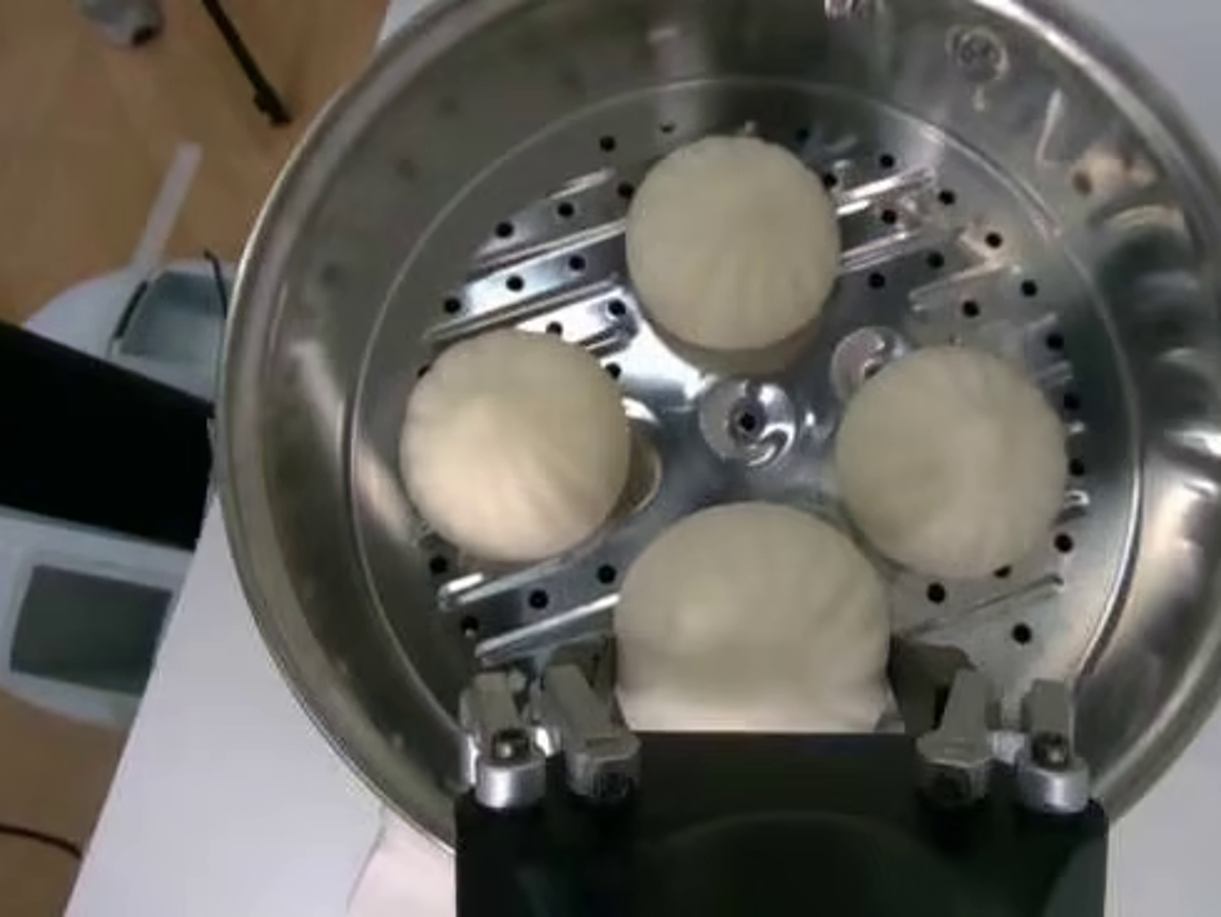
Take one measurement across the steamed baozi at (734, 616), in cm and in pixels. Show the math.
Physical span ~ 7.7 cm
Edges: (616, 616), (888, 616)
Apparent span = 888 - 616 = 272 px
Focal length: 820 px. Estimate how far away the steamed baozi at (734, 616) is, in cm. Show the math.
Depth = focal length * physical span / apparent span = 820 * 7.7 / 272 = 23.2 cm
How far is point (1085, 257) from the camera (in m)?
0.295
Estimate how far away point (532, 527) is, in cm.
25.7
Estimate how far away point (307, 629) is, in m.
0.213
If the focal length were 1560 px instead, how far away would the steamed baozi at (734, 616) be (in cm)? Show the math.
Depth = focal length * physical span / apparent span = 1560 * 7.7 / 272 = 44.2 cm
